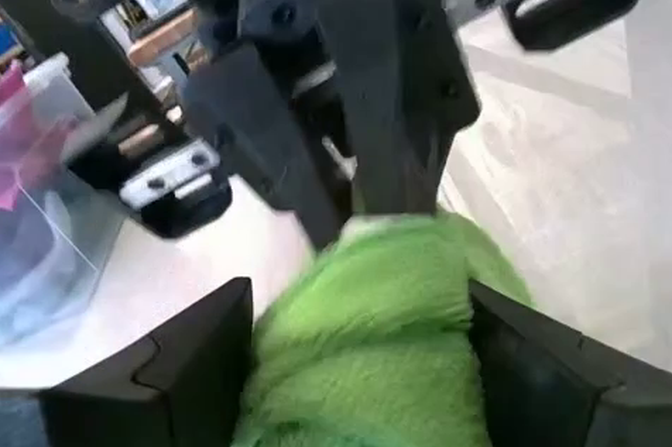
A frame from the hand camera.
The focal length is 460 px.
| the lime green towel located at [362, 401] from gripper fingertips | 3.6 centimetres. |
